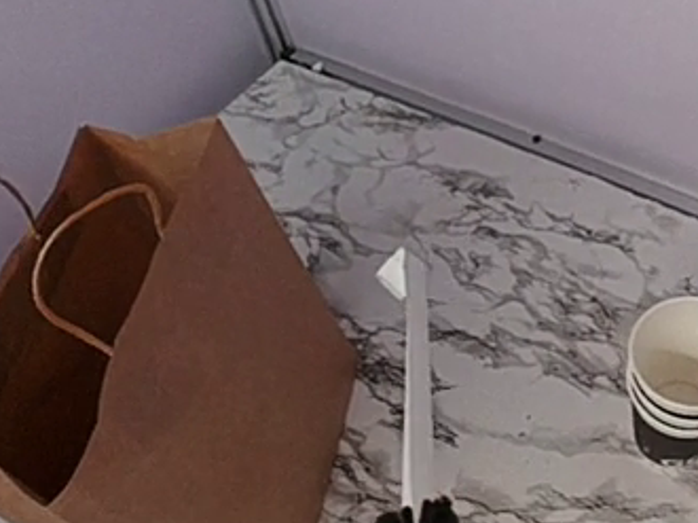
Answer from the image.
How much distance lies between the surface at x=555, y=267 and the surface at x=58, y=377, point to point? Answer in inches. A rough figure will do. About 18 in.
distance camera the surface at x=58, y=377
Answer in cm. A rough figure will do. About 47 cm.
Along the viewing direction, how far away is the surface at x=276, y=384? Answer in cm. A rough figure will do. About 51 cm.
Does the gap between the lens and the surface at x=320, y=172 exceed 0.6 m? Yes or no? Yes.
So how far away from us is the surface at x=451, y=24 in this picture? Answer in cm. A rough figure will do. About 78 cm.
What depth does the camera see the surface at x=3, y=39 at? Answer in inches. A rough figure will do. About 30 in.
